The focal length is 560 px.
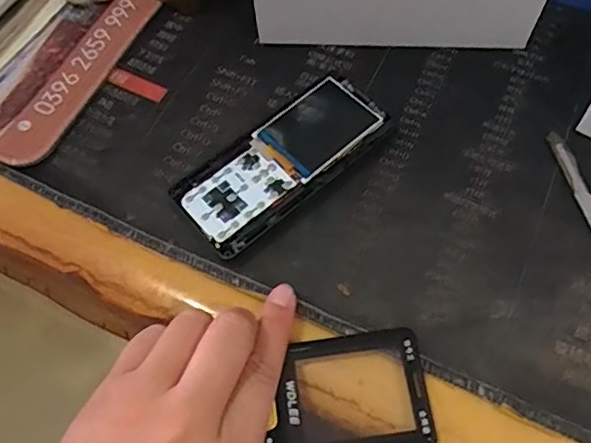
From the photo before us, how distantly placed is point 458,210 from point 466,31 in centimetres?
20.7

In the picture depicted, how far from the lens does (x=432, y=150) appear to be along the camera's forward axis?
1.041 feet

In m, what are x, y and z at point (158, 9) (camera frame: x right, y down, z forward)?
(-0.093, -0.143, 0.377)

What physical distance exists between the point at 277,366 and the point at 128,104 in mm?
190

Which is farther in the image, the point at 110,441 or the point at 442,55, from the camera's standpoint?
the point at 442,55

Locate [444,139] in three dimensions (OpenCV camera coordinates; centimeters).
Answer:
(8.5, -4.7, 32.0)

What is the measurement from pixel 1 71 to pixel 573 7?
1.210 feet

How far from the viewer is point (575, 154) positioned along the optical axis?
12.22 inches

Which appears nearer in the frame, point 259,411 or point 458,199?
point 259,411

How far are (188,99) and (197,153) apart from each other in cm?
3.9

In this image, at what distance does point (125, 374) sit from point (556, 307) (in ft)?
0.676

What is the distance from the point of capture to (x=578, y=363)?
263 mm

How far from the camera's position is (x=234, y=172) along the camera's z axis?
0.306 metres

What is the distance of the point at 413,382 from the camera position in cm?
25.9

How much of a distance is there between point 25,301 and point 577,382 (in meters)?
1.144

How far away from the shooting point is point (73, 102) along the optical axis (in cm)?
34.0

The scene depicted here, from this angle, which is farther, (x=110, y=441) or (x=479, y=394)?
(x=479, y=394)

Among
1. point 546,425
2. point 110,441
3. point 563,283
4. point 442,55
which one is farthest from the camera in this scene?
point 442,55

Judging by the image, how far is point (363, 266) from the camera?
0.288 m

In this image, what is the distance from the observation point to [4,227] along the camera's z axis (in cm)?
31.5

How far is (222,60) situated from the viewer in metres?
0.356

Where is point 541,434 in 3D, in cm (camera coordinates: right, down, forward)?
(11.0, 9.5, 25.0)

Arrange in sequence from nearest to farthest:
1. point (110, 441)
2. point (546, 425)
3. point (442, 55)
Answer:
point (110, 441), point (546, 425), point (442, 55)
